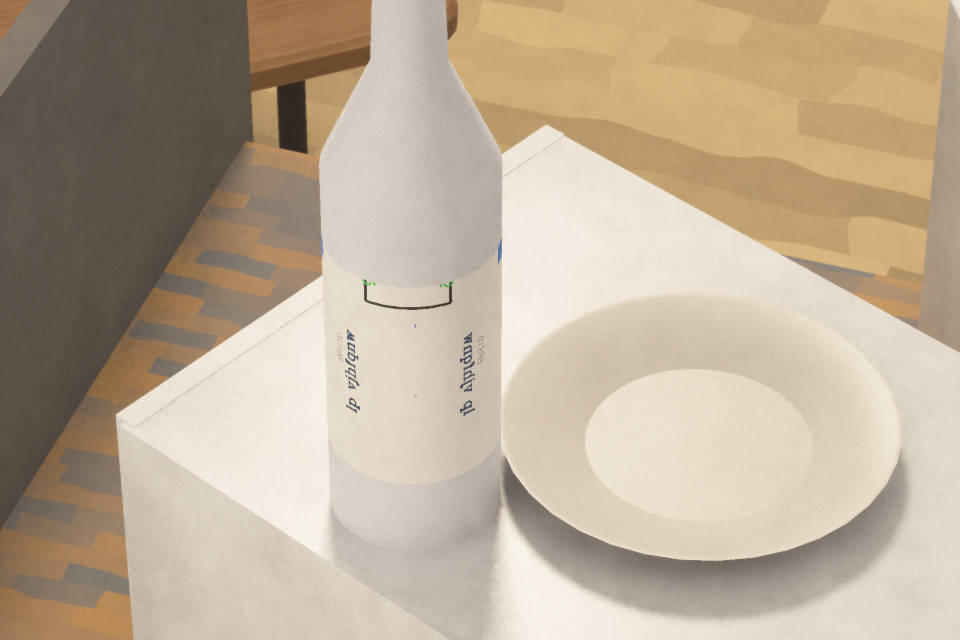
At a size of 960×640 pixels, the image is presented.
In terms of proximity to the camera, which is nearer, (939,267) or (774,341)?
(774,341)

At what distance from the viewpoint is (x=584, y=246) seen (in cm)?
187.4

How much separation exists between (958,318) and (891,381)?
0.300 m

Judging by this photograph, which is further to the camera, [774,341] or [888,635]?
[774,341]

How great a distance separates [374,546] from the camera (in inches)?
67.51

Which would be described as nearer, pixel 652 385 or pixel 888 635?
pixel 888 635

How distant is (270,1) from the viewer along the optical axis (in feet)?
10.766

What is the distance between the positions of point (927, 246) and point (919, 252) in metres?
1.630

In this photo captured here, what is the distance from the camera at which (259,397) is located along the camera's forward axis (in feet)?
5.873

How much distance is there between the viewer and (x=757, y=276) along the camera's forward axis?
1.857 meters

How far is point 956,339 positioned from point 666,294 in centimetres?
32.8

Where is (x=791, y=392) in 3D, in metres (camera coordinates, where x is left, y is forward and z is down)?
(-0.142, 1.785, 0.033)

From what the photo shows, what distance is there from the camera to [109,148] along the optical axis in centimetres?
218.2

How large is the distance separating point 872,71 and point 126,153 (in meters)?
1.873

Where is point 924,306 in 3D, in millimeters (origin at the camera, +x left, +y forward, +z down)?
(-245, 2157, -7)

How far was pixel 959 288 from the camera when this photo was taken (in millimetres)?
2081

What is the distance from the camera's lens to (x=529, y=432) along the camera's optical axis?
175.1cm

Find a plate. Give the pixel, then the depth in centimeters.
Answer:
(700, 426), 176.9 centimeters
